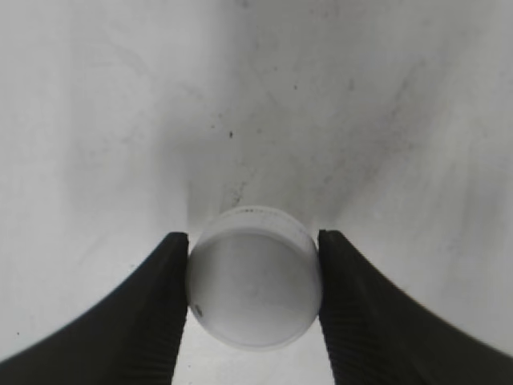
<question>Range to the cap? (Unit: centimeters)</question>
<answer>10.7</answer>
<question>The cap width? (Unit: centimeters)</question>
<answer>3.7</answer>
